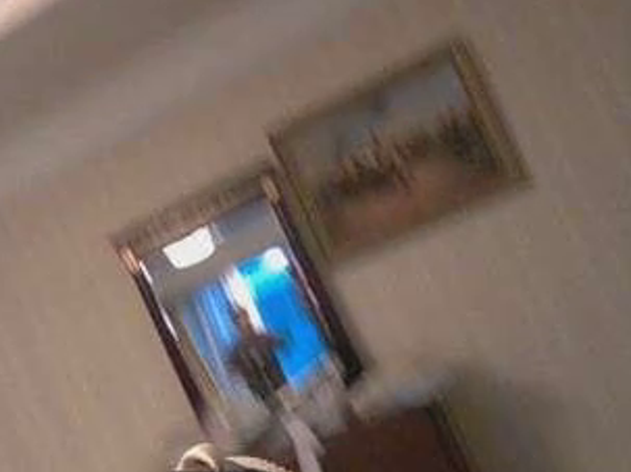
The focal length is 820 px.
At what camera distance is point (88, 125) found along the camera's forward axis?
3.427 m

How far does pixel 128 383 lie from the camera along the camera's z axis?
3402mm

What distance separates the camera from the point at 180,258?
334.7cm

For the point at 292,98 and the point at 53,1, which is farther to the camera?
the point at 292,98

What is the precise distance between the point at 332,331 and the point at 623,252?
3.593ft

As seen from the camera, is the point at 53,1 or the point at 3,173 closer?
the point at 53,1

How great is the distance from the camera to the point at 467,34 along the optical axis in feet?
10.755

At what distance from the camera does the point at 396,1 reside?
3.310m

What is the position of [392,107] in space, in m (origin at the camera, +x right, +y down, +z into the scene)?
(0.284, -0.496, 3.302)

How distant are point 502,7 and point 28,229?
2120 millimetres

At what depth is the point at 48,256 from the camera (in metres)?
3.453

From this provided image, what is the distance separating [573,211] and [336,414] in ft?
3.844

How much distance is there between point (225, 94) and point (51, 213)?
36.11 inches

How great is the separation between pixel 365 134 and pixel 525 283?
83.4 cm

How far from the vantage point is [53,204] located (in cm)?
345.5

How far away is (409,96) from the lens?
10.806ft

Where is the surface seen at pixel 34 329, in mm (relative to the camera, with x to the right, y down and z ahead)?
(-1243, 413, 3457)

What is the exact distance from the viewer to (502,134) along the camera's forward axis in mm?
3252

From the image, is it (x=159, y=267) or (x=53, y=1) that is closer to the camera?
(x=53, y=1)

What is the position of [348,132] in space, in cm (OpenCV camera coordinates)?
(11.8, -40.6, 331.7)

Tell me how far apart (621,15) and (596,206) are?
0.693 meters
